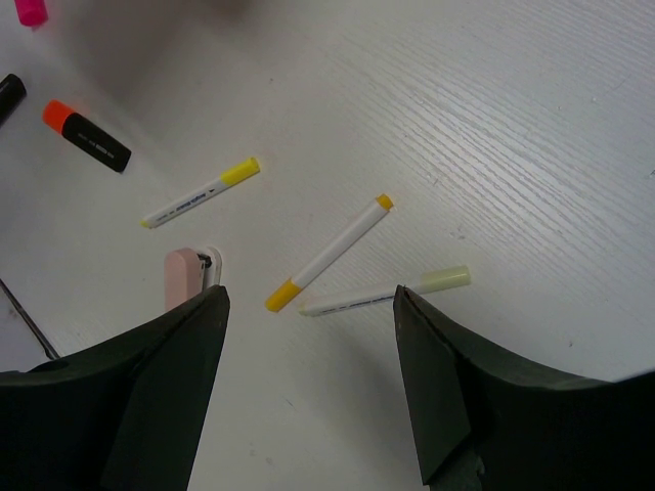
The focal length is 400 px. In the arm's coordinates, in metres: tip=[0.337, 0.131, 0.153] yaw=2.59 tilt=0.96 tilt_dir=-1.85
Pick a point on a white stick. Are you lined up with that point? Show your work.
White stick: at (431, 281)
Spot straight below the gripper: (389, 280)
Offset right in the image ≈ 0.029 m
Offset up in the image ≈ 0.000 m
Image right, in the arm's axes = (cos(yaw), sin(yaw)) = (cos(2.59), sin(2.59)) = (-0.852, 0.524)
Image up, in the arm's axes = (-sin(yaw), cos(yaw)) = (-0.524, -0.852)
Move = offset right × image right + offset up × image up = 0.029 × (-0.852, 0.524) + 0.000 × (-0.524, -0.852) = (-0.025, 0.015) m
Goal = tip + move = (0.337, 0.131) + (-0.025, 0.015) = (0.312, 0.146) m
Distance to move = √((-0.025)² + 0.015²) = 0.029 m
Lined up (within 0.02 m)? 0.029 ≥ 0.02, so no
